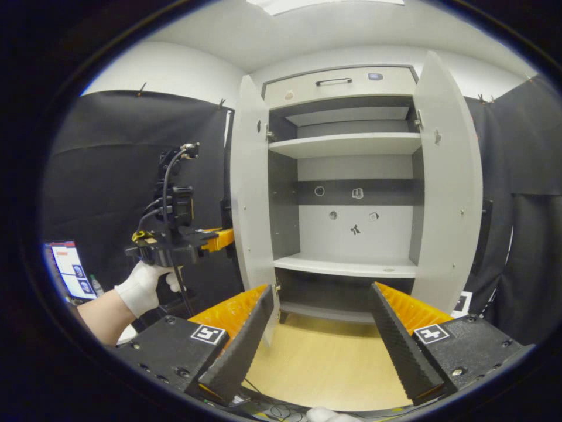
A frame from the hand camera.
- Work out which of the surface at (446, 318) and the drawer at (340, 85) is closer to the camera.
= surface at (446, 318)
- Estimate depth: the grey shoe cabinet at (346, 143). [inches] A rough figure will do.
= 21
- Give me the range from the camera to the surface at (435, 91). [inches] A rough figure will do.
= 8
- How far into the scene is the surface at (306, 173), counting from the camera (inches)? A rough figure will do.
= 35
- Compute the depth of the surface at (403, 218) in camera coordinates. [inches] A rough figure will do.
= 28
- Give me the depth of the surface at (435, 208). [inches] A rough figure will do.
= 12
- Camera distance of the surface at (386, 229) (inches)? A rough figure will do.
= 30
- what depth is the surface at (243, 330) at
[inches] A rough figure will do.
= 3
